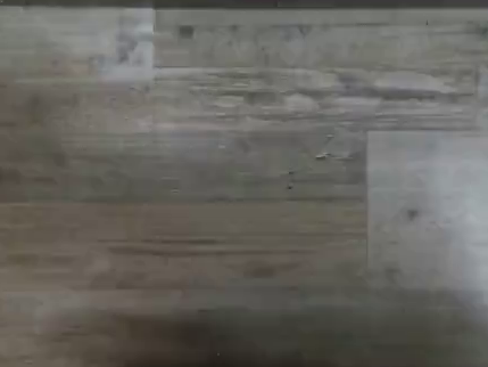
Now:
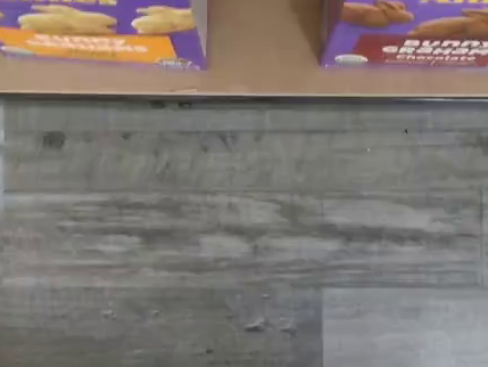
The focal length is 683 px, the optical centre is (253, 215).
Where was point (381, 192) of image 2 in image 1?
[409, 65]
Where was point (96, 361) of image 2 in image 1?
[215, 179]
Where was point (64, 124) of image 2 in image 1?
[193, 20]
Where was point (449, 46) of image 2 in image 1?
out of view
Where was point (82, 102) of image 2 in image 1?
[205, 4]
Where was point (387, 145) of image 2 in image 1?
[413, 33]
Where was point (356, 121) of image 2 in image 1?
[392, 16]
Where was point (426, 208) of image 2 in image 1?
[439, 76]
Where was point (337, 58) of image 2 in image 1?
out of view
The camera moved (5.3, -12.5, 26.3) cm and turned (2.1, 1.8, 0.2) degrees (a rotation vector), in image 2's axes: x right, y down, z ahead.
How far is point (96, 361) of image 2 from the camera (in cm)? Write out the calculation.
Same point in image 1: (215, 179)
Lens distortion: small
Corrected for the turn = (215, 179) rotated by (-2.1, -1.8, -0.2) degrees = (193, 204)
Shift in y = 204 - 361 = -157 px
Pixels from centre = 204 - 215 = -11 px
Depth = (focal length * move down - pixels from centre * move ahead) / shift = (683 * (-12.5) - (-11) * 26.3) / (-157) = (-8537.5 - (-289.3)) / (-157) = -8248.2 / (-157) = 52.5 cm
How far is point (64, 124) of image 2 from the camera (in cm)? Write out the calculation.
Same point in image 1: (193, 20)
Lens distortion: small
Corrected for the turn = (193, 20) rotated by (-2.1, -1.8, -0.2) degrees = (171, 46)
Shift in x = 171 - 64 = 107 px
Pixels from centre = 171 - 253 = -82 px
Depth = (focal length * move right - pixels from centre * move ahead) / shift = (683 * 5.3 - (-82) * 26.3) / 107 = (3619.9 - (-2156.6)) / 107 = 5776.5 / 107 = 54.0 cm
